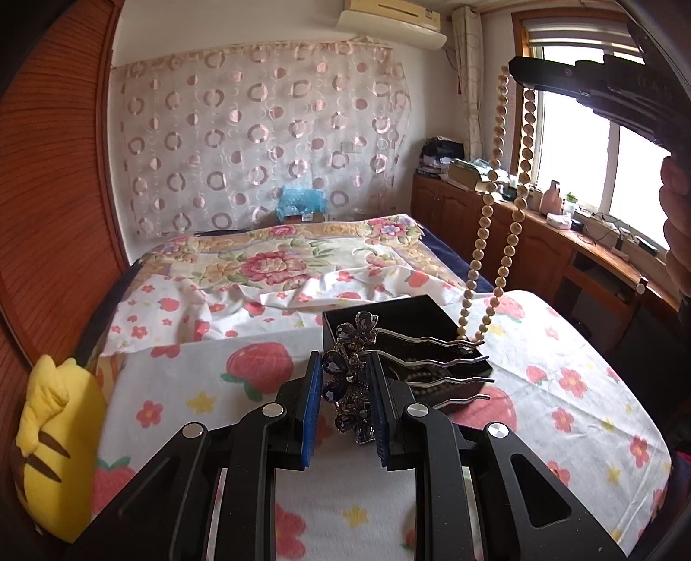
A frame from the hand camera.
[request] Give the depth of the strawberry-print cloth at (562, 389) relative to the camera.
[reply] 23.9 centimeters.
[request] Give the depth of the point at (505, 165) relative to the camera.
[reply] 158.0 centimeters.
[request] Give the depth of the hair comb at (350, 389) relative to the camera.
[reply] 11.5 centimeters.
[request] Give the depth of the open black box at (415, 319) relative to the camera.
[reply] 30.8 centimeters.
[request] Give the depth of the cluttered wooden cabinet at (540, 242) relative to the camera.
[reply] 111.0 centimeters.
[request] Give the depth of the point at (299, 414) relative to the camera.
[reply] 7.7 centimeters.
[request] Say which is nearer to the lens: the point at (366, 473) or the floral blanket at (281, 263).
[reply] The point at (366, 473).
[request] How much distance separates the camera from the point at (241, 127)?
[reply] 151.5 centimeters.
